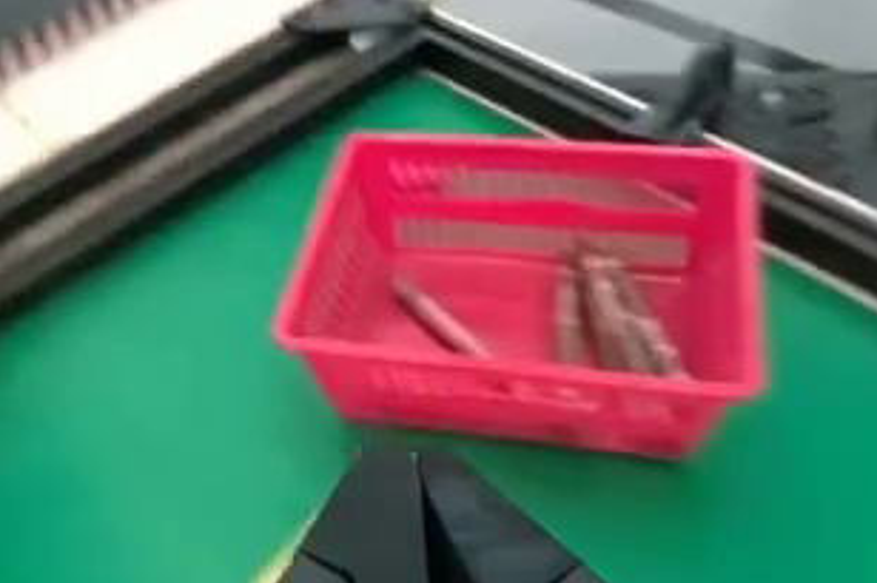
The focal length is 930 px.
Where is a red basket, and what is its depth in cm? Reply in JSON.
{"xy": [531, 285], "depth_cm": 38.1}
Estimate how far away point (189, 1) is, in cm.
57.9
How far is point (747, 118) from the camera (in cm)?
83.3
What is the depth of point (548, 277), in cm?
37.9
